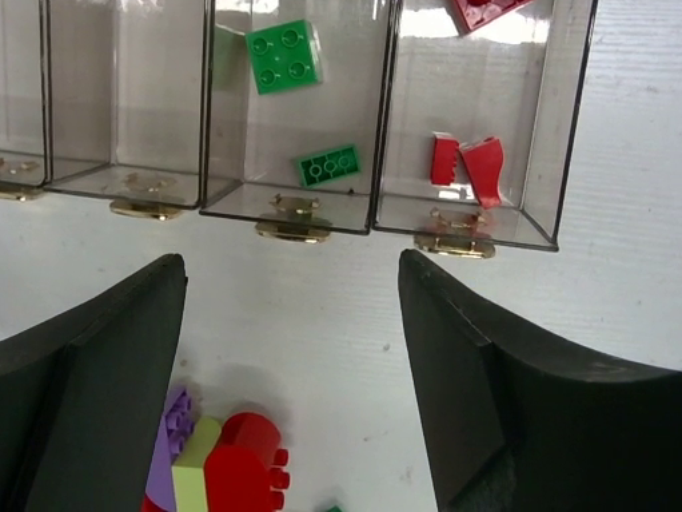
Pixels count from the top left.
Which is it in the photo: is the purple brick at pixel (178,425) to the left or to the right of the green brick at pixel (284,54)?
Left.
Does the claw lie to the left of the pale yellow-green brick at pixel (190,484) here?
Nope.
